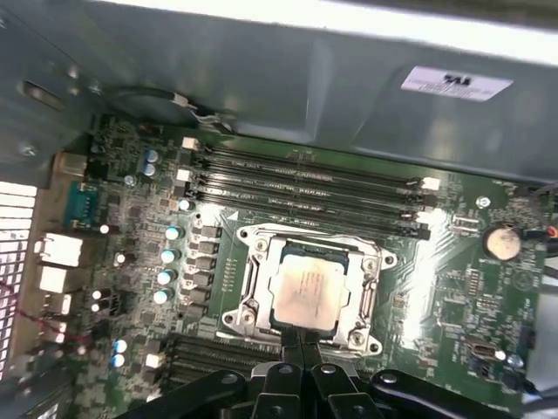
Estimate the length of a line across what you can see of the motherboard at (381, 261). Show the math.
True size ≈ 28.9 cm
Edges: (94, 267), (543, 258)
Size in the image = √((543 - 94)² + (267 - 258)²) = 449 px
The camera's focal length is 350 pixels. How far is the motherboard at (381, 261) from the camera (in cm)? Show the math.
Distance = focal length × true size / size in the image = 350 × 28.9 / 449 = 22.5 cm
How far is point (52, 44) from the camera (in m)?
0.14
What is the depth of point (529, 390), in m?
0.20
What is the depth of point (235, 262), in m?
0.22
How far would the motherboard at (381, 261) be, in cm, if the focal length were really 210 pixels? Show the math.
Distance = focal length × true size / size in the image = 210 × 28.9 / 449 = 13.5 cm
